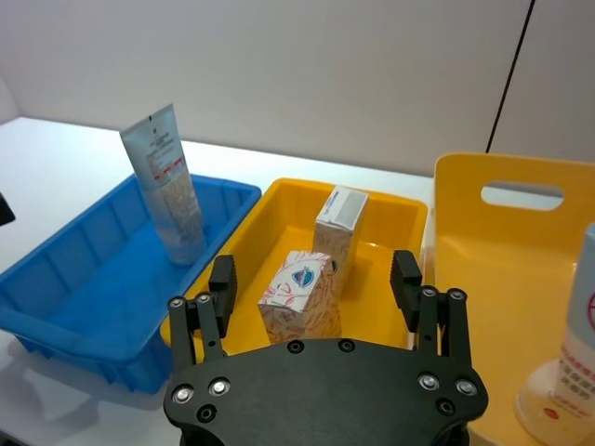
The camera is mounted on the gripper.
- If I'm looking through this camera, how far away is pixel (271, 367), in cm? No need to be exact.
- About 11 centimeters from the camera.
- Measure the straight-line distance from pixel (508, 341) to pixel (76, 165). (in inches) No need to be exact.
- Best guess: 26 inches.
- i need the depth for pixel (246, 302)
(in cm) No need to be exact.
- That's 37 centimeters.
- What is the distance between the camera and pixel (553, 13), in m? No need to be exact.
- Close to 0.37 meters.
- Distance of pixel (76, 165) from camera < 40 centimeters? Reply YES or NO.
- NO
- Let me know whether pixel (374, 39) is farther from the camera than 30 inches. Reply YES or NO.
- NO
